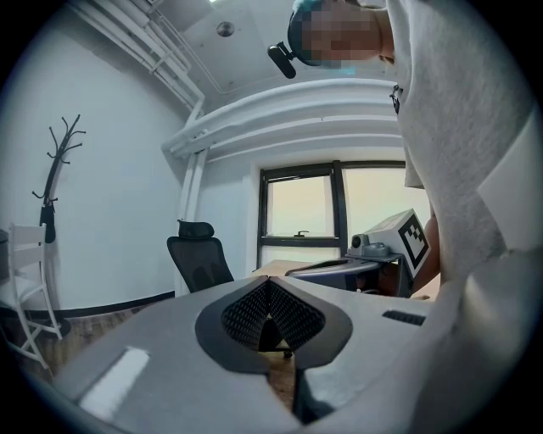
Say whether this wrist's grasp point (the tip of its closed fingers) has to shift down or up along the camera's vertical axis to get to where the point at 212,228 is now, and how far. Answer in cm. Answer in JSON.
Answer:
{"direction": "down", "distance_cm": 7.2}

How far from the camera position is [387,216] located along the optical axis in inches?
43.71

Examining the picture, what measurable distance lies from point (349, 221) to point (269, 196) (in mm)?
977

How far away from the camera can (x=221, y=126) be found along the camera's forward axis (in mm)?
1186

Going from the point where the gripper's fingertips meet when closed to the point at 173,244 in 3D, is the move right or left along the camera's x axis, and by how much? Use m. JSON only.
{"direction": "left", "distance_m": 0.635}

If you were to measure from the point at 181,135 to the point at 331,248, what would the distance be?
2.05 metres

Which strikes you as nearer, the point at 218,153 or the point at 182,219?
the point at 182,219

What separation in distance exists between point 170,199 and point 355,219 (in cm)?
226.5

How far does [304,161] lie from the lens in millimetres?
1383

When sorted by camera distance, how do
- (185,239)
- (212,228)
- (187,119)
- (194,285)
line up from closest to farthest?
(194,285) < (185,239) < (212,228) < (187,119)

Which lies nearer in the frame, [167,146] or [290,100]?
[290,100]

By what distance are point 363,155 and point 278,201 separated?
1.09 metres

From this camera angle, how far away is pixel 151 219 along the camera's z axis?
1212 millimetres

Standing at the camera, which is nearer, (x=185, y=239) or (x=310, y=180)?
(x=185, y=239)

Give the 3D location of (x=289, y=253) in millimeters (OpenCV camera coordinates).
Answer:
(216, 439, 1383)

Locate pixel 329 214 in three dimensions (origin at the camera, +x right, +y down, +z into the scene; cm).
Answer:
(64.6, -0.4, 132.7)

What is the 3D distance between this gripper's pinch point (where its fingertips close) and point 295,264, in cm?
91.5

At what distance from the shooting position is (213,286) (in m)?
0.79

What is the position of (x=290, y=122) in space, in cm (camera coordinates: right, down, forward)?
(20.7, -93.5, 113.6)

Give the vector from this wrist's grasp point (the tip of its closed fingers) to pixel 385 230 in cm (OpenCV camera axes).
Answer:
(12.7, -3.5, 1.1)

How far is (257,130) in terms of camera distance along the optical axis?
1.26m

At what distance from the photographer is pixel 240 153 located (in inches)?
57.41

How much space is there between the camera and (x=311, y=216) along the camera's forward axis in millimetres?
1389

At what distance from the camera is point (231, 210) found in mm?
1345

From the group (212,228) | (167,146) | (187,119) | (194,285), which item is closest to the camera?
(194,285)

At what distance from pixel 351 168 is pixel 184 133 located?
6.298 ft

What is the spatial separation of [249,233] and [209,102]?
2.17m
